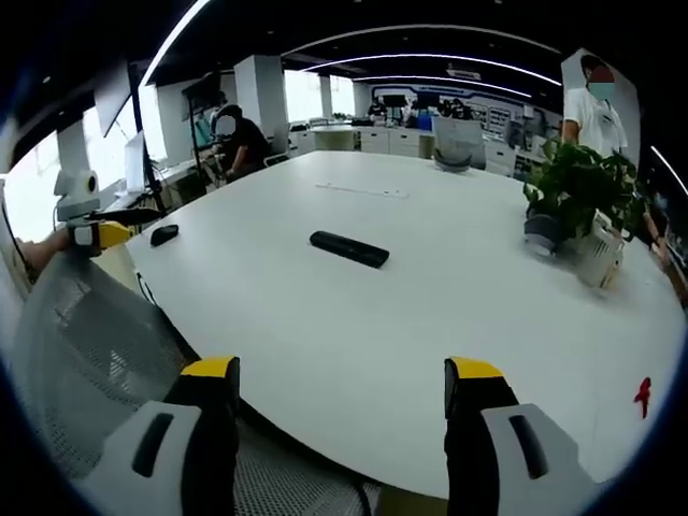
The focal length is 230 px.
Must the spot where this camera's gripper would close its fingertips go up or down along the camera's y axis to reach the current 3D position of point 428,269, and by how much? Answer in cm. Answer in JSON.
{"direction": "up", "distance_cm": 3.8}

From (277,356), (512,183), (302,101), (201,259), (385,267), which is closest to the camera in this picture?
(277,356)

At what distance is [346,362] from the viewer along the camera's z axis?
0.232 m

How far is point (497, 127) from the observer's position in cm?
357.6

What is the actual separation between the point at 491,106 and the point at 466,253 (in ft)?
18.458

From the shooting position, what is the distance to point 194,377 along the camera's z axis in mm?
76

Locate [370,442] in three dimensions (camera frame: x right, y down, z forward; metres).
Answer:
(0.026, 0.170, 0.157)

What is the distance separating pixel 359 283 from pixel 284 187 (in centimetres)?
53.3

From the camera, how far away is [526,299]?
269 mm

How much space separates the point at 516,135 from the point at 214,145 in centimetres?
341.6

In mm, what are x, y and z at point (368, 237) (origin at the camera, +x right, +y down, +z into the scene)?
(51, -42, 439)

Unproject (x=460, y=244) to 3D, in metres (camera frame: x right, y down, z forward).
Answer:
(0.231, -0.027, 0.398)

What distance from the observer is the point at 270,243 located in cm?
44.3

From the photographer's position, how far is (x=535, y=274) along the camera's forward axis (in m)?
0.308

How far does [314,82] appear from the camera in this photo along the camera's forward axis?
425.8 centimetres

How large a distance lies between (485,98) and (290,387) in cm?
607.6

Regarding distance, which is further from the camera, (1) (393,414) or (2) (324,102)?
(2) (324,102)

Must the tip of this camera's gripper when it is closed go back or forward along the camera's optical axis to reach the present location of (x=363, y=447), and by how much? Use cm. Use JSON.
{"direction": "forward", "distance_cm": 2.5}

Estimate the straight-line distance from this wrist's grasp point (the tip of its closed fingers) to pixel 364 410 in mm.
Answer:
111

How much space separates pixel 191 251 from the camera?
0.450 metres

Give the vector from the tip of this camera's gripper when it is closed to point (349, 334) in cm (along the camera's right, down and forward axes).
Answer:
(-0.2, 3.7, 13.6)

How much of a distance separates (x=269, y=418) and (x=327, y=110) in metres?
6.009

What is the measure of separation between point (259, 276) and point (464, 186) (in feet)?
2.297

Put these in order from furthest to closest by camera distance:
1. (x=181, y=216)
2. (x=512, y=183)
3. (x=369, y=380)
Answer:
(x=512, y=183), (x=181, y=216), (x=369, y=380)

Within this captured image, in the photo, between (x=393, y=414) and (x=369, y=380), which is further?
(x=369, y=380)

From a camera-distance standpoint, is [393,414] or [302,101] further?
[302,101]

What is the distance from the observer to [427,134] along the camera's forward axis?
7.387ft
